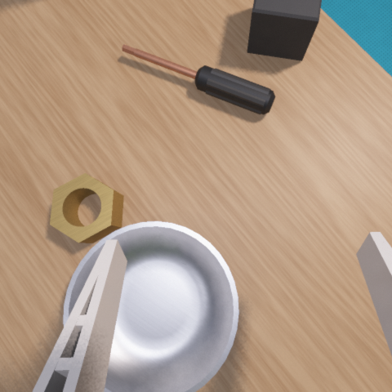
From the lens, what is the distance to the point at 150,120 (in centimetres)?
22.1

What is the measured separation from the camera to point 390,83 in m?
0.210

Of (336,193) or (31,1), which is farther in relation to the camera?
(31,1)

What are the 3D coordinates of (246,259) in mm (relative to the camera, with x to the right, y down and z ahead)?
(34, 43, 198)

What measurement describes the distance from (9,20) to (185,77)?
5.86 inches

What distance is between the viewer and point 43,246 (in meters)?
0.212

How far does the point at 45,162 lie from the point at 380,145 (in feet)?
0.789

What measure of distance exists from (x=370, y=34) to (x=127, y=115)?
1169mm

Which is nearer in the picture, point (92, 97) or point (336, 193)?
point (336, 193)

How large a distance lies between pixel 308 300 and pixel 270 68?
169 millimetres

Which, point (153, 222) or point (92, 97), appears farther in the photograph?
point (92, 97)

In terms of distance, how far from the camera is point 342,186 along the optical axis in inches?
7.88

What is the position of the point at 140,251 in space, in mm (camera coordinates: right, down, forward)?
(-36, 36, 198)

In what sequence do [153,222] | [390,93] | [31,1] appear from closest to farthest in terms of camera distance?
[153,222]
[390,93]
[31,1]

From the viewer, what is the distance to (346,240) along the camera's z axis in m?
0.194

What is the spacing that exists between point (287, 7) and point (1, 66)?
215 mm

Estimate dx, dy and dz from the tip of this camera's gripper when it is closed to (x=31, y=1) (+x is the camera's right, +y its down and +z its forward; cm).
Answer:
(-14.9, -17.5, 13.4)

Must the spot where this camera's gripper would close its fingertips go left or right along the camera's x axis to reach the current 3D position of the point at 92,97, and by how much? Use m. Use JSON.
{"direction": "left", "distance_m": 0.096}

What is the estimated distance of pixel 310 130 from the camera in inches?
8.25

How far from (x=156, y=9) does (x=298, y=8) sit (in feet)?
0.378

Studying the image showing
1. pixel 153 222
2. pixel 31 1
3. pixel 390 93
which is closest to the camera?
pixel 153 222

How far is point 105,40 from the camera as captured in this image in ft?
0.776

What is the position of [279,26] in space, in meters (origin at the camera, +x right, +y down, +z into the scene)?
(0.055, -0.111, 0.191)

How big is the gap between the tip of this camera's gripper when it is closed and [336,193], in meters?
0.119

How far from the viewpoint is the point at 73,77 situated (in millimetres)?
233

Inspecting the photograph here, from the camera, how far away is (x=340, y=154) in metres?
0.204
